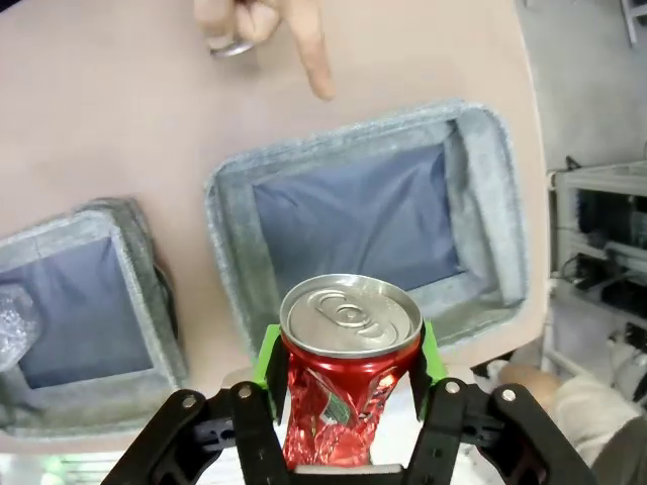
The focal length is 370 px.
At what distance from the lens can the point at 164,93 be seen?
0.320m

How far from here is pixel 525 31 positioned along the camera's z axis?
1.352 meters

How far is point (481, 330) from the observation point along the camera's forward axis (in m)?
0.344

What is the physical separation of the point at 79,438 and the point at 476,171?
0.503 meters

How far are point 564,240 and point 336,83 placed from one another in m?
1.487

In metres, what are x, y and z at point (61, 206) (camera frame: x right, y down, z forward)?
(-0.285, -0.045, 0.319)

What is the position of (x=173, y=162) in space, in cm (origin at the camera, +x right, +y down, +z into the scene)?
(-15.3, -8.6, 33.7)

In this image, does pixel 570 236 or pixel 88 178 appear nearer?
pixel 88 178

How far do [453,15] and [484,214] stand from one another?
9.61 inches

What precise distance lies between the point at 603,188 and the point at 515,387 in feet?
4.884

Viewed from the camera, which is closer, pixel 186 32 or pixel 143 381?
pixel 186 32

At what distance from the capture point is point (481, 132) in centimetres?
32.3

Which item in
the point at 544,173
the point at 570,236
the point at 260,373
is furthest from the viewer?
the point at 570,236

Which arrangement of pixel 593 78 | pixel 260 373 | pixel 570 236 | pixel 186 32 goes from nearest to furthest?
pixel 260 373, pixel 186 32, pixel 570 236, pixel 593 78

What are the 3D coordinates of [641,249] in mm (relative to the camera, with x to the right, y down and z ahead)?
(1181, 2, 1012)

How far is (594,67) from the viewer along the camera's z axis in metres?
1.471

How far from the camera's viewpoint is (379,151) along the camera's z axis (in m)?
0.363

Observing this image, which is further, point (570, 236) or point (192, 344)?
point (570, 236)

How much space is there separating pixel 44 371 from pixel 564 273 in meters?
1.737

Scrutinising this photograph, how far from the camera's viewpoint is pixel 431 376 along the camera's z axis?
112 mm

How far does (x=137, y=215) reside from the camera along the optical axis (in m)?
0.333

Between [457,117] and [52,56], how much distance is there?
0.438 metres

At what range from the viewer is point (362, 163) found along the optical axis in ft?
1.194
